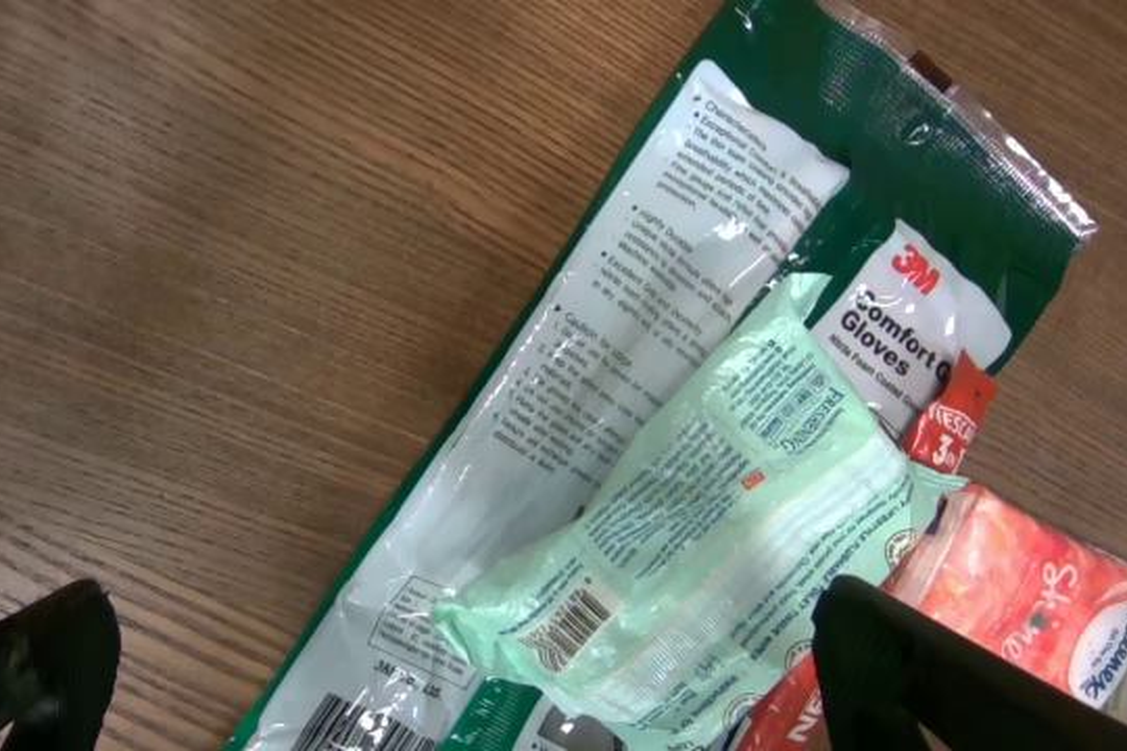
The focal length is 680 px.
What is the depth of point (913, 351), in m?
0.20
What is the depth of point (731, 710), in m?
0.16
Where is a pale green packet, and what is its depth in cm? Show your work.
Location: (641, 614)
Edges: (550, 697), (863, 403)
Apparent size = √((863 - 550)² + (697 - 403)²) = 429 px
True size ≈ 10.6 cm
Distance = focal length × true size / apparent size = 680 × 10.6 / 429 = 16.8 cm
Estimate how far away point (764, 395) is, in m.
0.16
